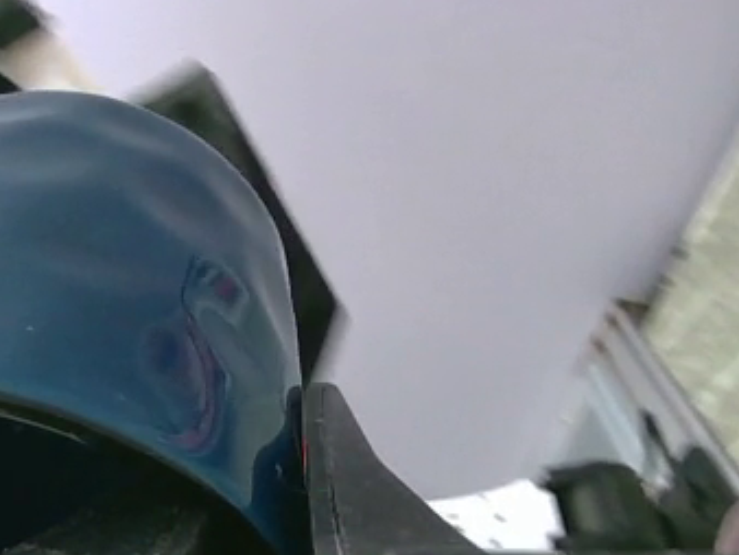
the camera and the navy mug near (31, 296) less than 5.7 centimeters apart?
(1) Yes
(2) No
2
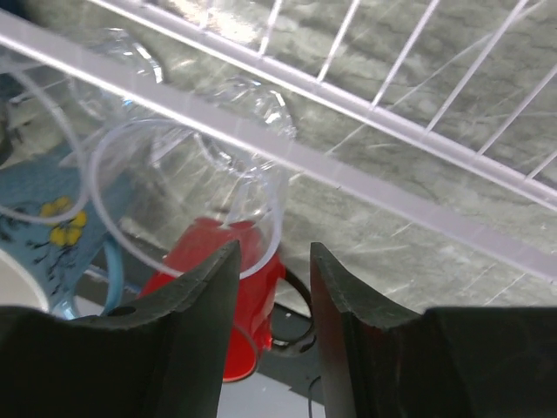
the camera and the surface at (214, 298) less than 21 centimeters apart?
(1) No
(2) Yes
2
